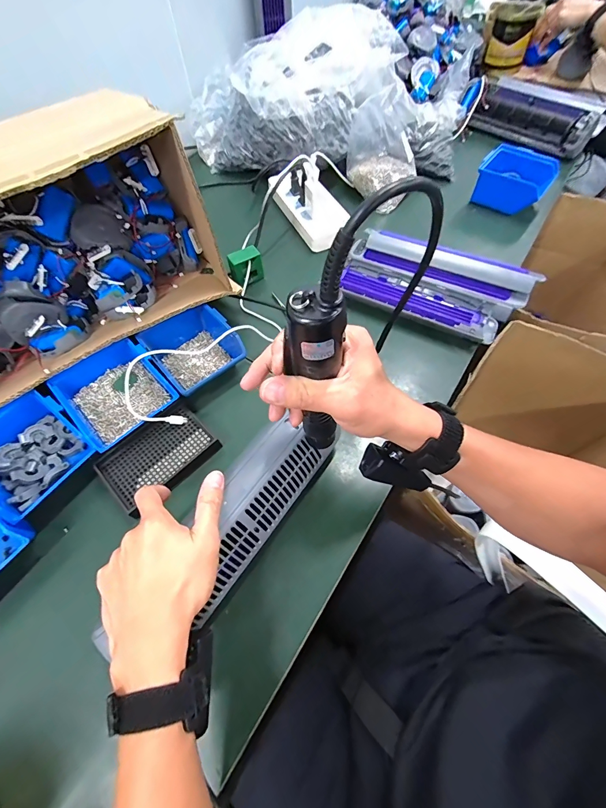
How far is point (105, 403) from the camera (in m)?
0.433
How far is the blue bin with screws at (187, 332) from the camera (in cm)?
49.9
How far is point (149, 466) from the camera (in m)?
0.422
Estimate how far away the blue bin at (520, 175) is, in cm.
71.1
